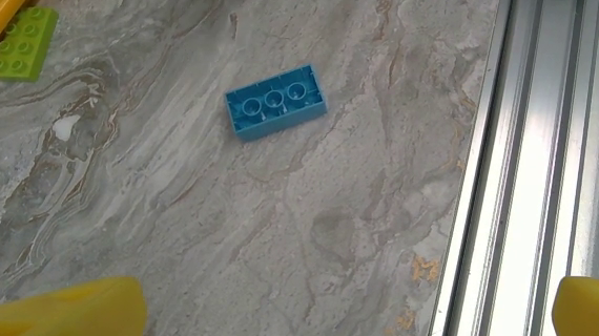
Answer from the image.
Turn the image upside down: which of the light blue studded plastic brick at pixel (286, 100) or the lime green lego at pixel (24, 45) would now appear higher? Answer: The light blue studded plastic brick
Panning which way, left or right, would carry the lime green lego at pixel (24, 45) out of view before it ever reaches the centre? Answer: Right
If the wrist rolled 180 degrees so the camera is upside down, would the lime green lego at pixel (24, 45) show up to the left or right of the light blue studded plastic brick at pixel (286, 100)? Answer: Right
